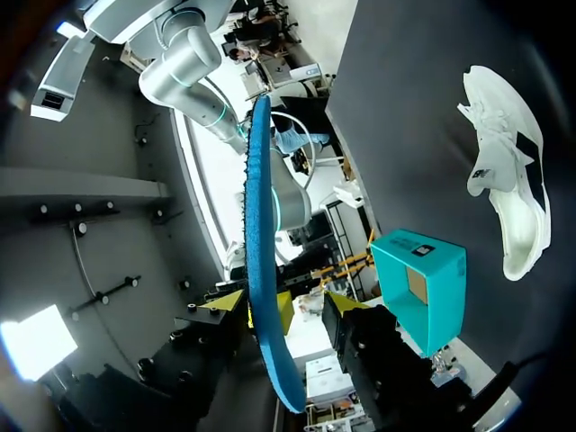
Q: distance from camera to the point at 170,89?
Options: 0.14 meters | 0.19 meters | 0.27 meters
A: 0.27 meters
Q: depth from camera for the point at 437,206
Options: 0.26 meters | 0.17 meters | 0.37 meters
A: 0.37 meters
Q: what is distance of the point at 200,159 to the camera
Options: 1.74 meters | 3.16 meters
A: 3.16 meters
Q: Give me the depth of the point at 298,290.
Options: 1.38 meters | 2.33 meters
A: 2.33 meters
Q: Going by depth from the camera, is the point at 146,315 the nearer one relative to the point at 240,96?
Options: Yes | No
A: Yes
